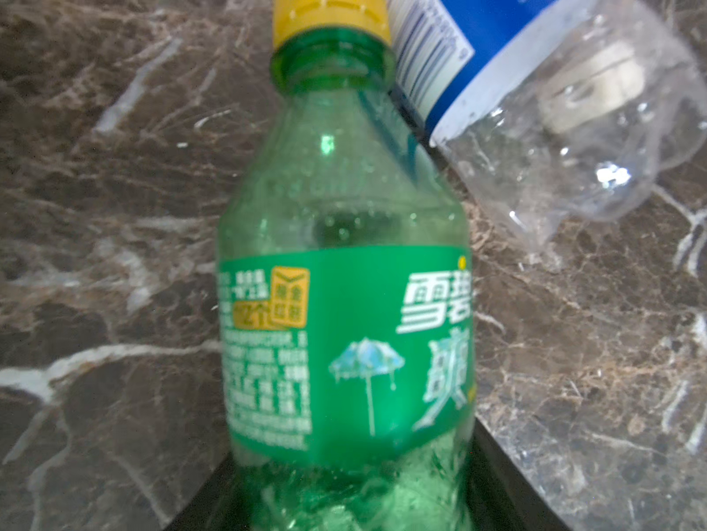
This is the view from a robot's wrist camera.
- At what distance from the camera does pixel (164, 20) appear?
- 11.1 cm.
- Tell me the distance between the camera and pixel (55, 229).
- 10.3 cm.
- Which lies at the greater depth: pixel (516, 389) or pixel (436, 20)?
- Pixel (516, 389).
- Pixel (655, 469) — depth?
- 12.4 cm.
- In this picture, how far from the camera is pixel (692, 301)?
- 13.1 cm.
- is pixel (589, 356) further away than 6 cm from cam
- Yes.
